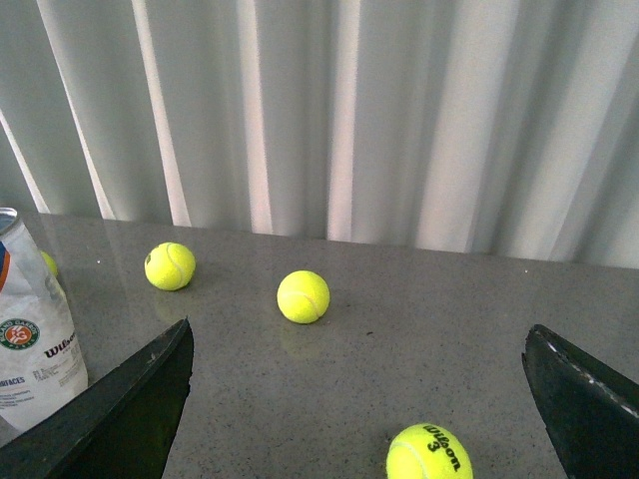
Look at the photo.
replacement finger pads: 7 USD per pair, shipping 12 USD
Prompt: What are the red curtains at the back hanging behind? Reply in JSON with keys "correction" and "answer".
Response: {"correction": "the curtains are light grey, not red", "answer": "they hang behind the dark grey surface"}

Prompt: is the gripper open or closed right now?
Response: Open, jaws wide apart

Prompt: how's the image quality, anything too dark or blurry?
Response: The scene is evenly lit and mostly sharp, though the gripper fingers look very dark.

Prompt: So how far away from us is the ball near (x=429, y=455) in this picture? A rough figure will do.
Response: Looks like 12 inches.

Prompt: Tell me the distance between the camera and the tennis can near (x=29, y=339). A rough figure will do.
Response: 12 inches from the camera.

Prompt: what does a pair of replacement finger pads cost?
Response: A pair of replacement finger pads costs 7 USD.

Prompt: Let me check the distance from the surface at (x=397, y=338) to the tennis can near (x=29, y=339). A rough figure will do.
Response: Around 15 inches, point to point.

